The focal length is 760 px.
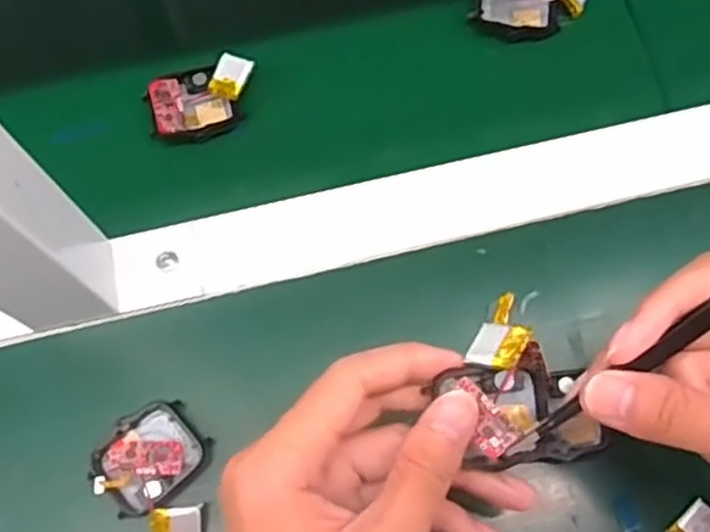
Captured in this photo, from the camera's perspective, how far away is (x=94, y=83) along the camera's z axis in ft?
1.306

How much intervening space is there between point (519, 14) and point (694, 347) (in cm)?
21.9

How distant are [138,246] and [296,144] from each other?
94 mm

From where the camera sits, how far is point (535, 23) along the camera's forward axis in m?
0.408

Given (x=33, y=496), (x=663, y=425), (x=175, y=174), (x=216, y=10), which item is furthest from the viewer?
(x=216, y=10)

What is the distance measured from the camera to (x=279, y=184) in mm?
387

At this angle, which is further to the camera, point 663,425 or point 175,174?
point 175,174

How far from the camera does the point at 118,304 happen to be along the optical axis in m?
0.360

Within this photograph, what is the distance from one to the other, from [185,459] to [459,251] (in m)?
0.159

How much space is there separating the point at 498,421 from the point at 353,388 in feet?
0.175

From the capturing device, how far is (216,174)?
0.387 m

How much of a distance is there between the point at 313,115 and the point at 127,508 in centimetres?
20.7

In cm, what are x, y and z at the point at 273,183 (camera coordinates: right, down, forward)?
(-4.1, -4.1, 38.7)

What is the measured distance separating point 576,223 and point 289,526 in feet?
0.686

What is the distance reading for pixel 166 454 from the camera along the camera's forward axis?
1.072 feet

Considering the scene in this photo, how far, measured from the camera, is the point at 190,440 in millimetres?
333

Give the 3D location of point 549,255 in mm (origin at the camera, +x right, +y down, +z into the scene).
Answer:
(94, -5, 361)

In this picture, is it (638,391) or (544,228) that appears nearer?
(638,391)

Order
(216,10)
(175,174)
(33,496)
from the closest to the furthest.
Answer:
(33,496) → (175,174) → (216,10)

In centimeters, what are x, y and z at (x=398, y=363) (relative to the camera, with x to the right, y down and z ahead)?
(1.6, 3.5, 27.0)

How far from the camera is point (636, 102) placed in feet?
1.293

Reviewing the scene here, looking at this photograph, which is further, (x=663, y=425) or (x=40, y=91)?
(x=40, y=91)

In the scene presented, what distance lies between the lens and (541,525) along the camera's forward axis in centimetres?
31.8
